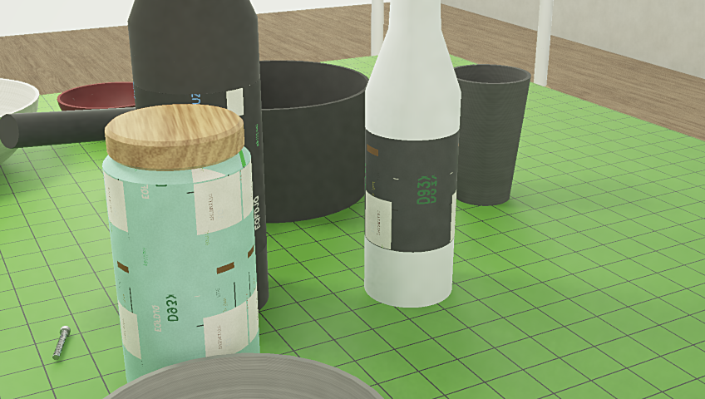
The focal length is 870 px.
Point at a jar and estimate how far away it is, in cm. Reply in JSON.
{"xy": [181, 234], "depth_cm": 42.4}
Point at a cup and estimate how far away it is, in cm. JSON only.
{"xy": [489, 130], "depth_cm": 70.6}
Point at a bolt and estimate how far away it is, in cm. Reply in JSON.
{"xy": [61, 342], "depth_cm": 52.3}
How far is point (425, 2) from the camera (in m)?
0.515
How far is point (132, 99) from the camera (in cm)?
97.3
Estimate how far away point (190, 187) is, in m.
0.417
